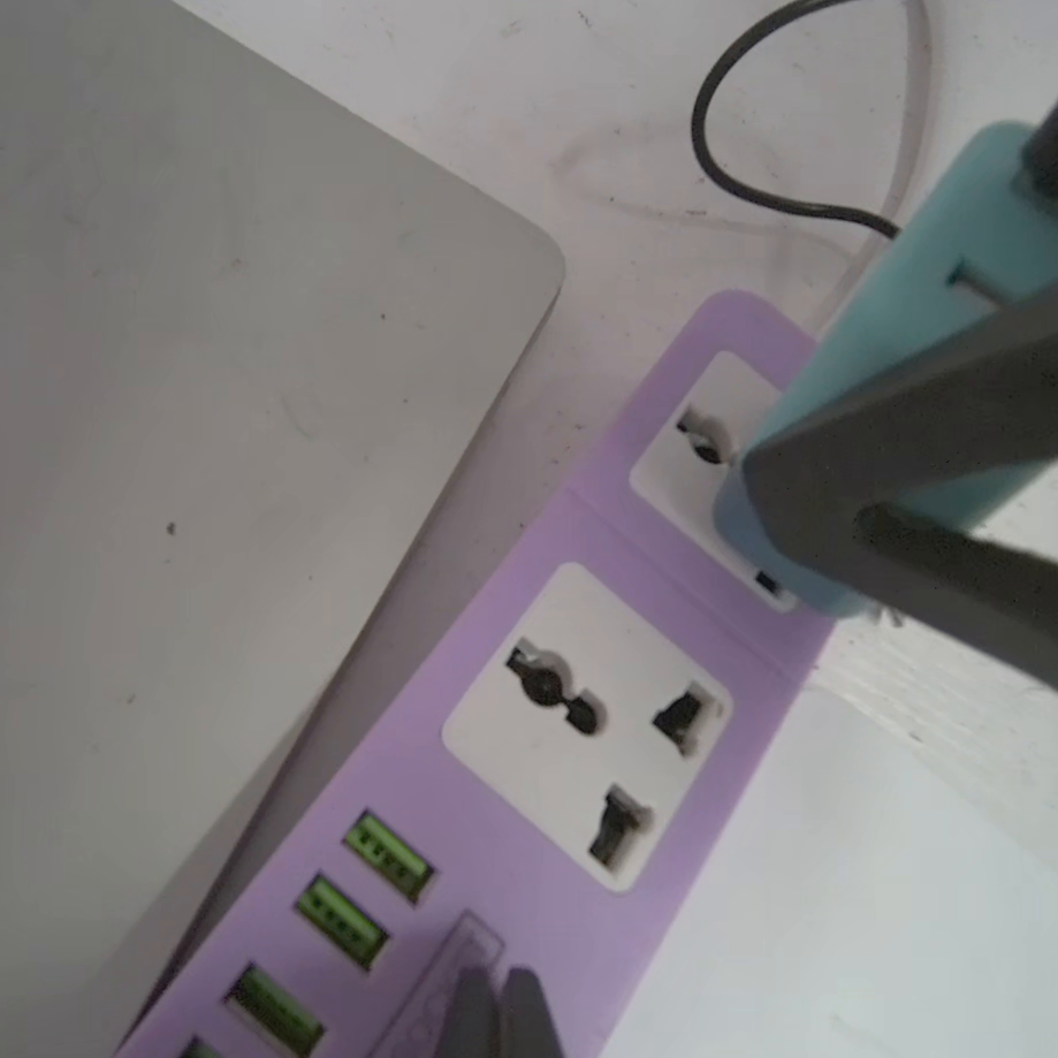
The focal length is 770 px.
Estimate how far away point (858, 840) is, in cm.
14.2
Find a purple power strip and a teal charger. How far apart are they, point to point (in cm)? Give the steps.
Purple power strip: pixel (515, 906), depth ≈ 10.0 cm
Teal charger: pixel (990, 244), depth ≈ 9.1 cm
Difference in the image plane ≈ 9.5 cm
Depth difference = 10.0 - 9.1 = 0.9 cm
Straight-line distance = √(difference in the image plane² + depth difference²) = √(9.5² + 0.9²) = 9.5 cm
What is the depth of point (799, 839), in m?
0.140
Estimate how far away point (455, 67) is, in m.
0.189
